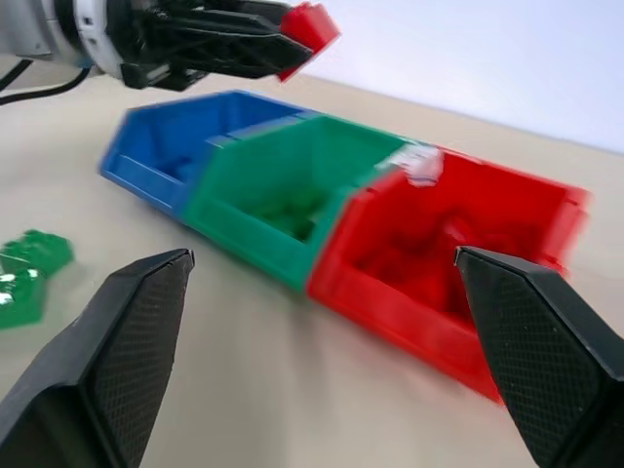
**Question:** Would you say the spot at (549, 431) sits under 0.051 m away from the camera? Reply YES or NO.
**Answer:** NO

**Question:** Please report the distance between the lens and the spot at (370, 322). [meters]
**Answer:** 0.222

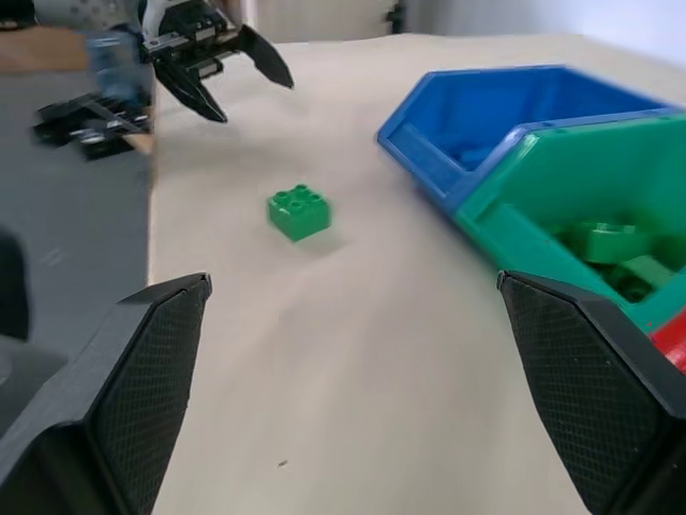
**Question:** Would you say the spot at (221, 239) sits under 0.7 m away from the camera? Reply YES or NO.
**Answer:** YES

**Question:** Please report the distance between the lens and the spot at (106, 330). [meters]
**Answer:** 0.068

